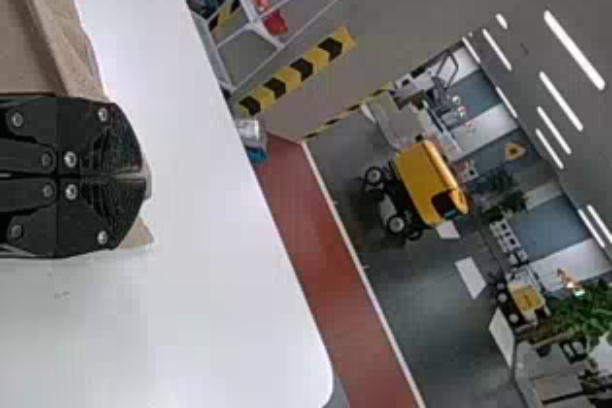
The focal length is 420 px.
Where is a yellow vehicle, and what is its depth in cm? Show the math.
Location: (414, 181)
Edge pixels: (398, 156), (434, 227)
Size in the image = sqrt((434 - 398)^2 + (227 - 156)^2) = 80 px
Physical size ≈ 74.3 cm
Distance = focal length * physical size / size in the image = 420 * 74.3 / 80 = 390.1 cm
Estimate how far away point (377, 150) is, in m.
5.663
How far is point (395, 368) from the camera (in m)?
2.603
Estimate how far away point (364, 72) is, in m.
2.552
